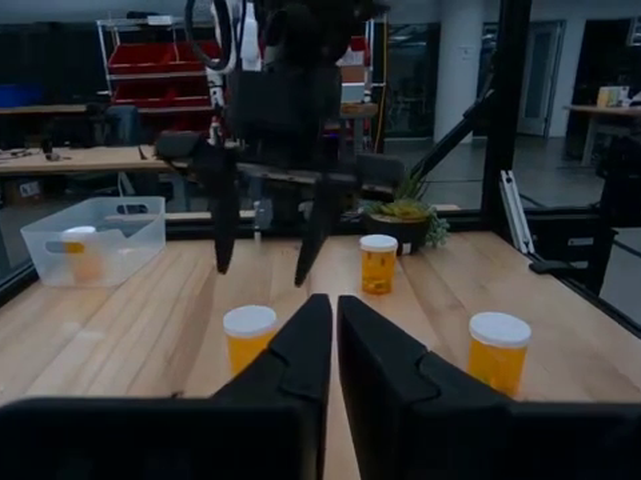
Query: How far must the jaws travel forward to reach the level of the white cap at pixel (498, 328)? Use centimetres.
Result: approx. 20 centimeters
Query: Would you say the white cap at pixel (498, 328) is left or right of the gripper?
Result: right
